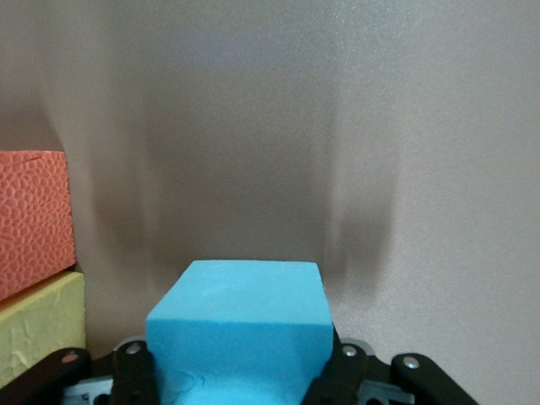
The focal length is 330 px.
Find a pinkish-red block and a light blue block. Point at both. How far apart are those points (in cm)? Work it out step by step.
Pinkish-red block: pixel (36, 225), depth ≈ 14.6 cm
Light blue block: pixel (240, 332), depth ≈ 10.6 cm
Difference in the image plane ≈ 10.1 cm
Depth difference = 14.6 - 10.6 = 4.0 cm
Total distance = √(difference in the image plane² + depth difference²) = √(10.1² + 4.0²) = 10.9 cm
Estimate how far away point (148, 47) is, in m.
0.150
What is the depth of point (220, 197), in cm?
15.8
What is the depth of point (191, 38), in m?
0.147
